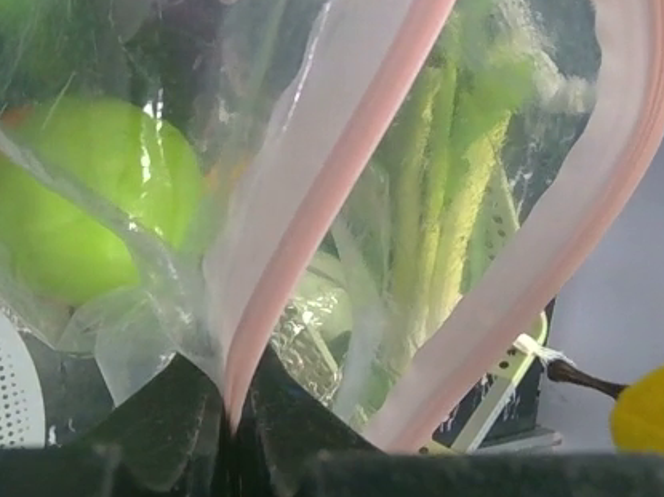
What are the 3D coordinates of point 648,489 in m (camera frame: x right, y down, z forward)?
(0.015, 0.012, 0.035)

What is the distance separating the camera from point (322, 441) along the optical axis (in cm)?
8.2

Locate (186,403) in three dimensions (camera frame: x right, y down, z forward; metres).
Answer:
(-0.020, 0.021, 0.092)

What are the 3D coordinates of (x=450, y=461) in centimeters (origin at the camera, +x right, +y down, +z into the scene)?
(0.5, 1.0, 3.4)

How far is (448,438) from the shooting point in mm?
578

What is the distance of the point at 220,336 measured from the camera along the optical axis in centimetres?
10.1

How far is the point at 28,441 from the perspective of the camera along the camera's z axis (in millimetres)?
301

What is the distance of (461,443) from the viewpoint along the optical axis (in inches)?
22.37

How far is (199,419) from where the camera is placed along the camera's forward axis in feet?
0.286

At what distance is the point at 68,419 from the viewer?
338 mm

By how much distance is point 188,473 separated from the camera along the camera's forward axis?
0.221 feet

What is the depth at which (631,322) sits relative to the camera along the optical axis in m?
0.812
